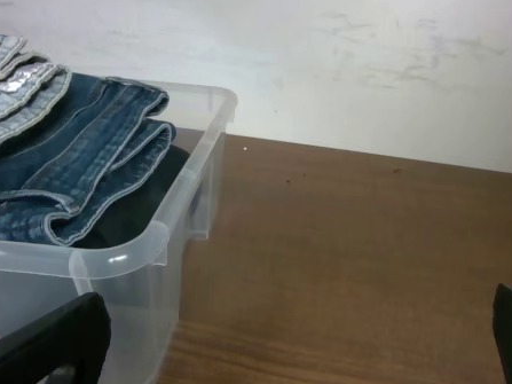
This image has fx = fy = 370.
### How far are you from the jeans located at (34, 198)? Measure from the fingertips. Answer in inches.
7.9

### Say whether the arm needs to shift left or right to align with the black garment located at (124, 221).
left

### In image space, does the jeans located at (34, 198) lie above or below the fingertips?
above

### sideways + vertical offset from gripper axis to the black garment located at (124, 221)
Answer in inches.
left by 4.4 and down by 2.5

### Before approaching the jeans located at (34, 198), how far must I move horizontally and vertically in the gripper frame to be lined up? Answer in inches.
left by 6.0 and down by 1.4

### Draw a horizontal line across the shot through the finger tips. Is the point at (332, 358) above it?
no

